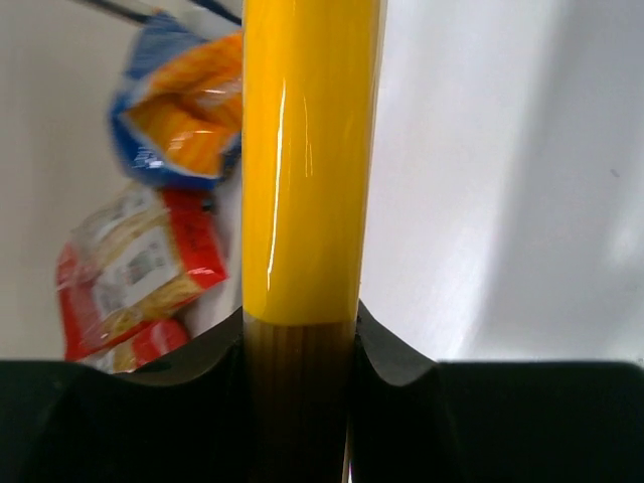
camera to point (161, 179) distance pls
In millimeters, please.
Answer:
Around 337 mm.
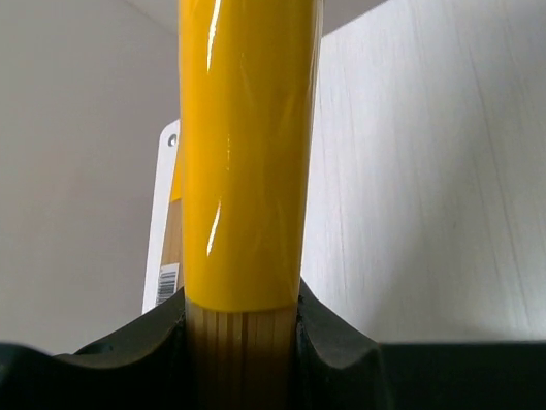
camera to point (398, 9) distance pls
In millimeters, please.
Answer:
Around 238 mm.
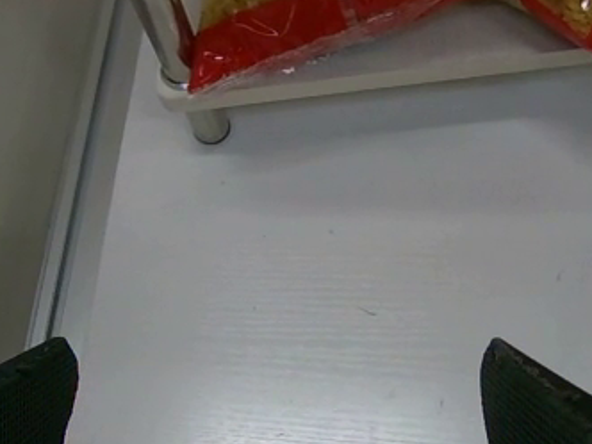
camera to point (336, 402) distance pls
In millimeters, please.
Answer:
Around 403 mm.
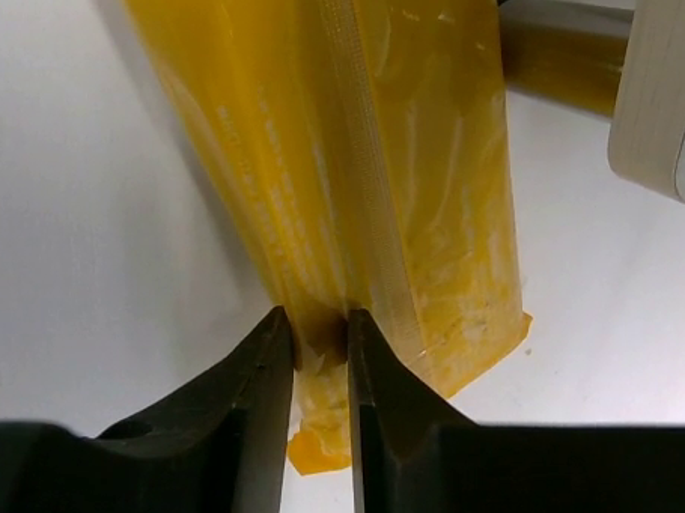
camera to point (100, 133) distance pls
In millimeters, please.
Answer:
Around 123 mm.
